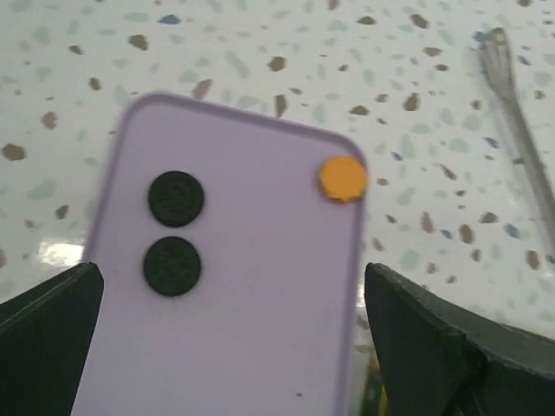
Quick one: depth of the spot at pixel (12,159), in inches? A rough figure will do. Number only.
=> 14
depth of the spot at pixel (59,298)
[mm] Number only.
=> 113
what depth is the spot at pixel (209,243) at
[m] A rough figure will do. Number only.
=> 0.37
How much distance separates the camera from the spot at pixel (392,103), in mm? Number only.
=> 453
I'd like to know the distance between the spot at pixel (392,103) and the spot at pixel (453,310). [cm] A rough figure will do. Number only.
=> 38
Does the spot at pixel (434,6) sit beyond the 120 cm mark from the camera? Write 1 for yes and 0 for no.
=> 0
